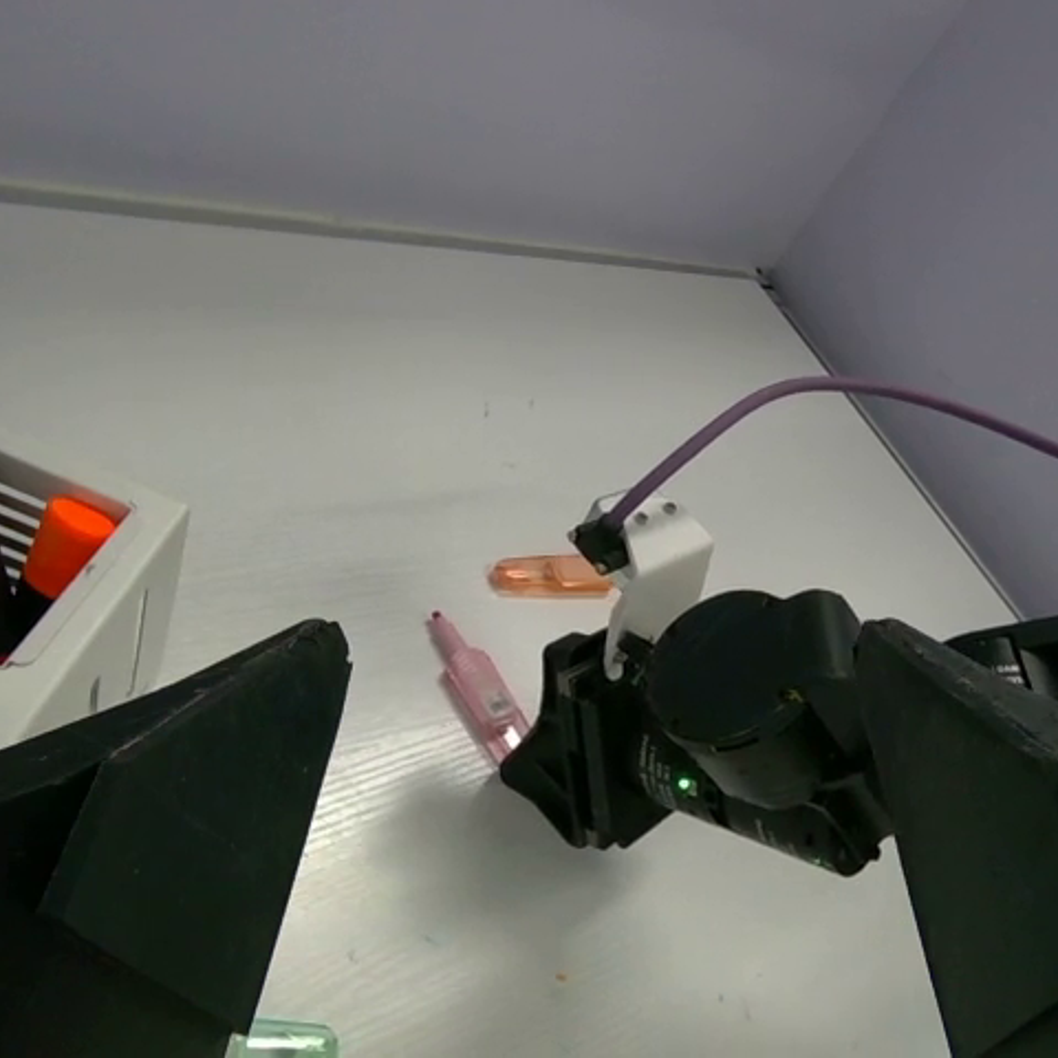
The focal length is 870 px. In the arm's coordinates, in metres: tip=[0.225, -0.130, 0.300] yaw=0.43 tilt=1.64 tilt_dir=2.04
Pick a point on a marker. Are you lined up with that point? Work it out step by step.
Marker: pixel (490, 715)
Where the gripper would land, going straight down: (276, 1041)
Gap right in the picture: about 0.070 m
Gap up in the picture: about 0.168 m
Picture right, in the arm's axes = (cos(yaw), sin(yaw)) = (cos(0.43), sin(0.43)) = (0.909, 0.417)
Picture up, in the arm's axes = (-sin(yaw), cos(yaw)) = (-0.417, 0.909)
Move = gap right * picture right + gap up * picture up = 0.070 * (0.909, 0.417) + 0.168 * (-0.417, 0.909) = (-0.006, 0.182) m
Goal = tip + move = (0.225, -0.130) + (-0.006, 0.182) = (0.219, 0.052) m
Length of the move = sqrt((-0.006)^2 + 0.182^2) = 0.182 m
Lined up (within 0.02 m)? 0.182 >= 0.02, so no
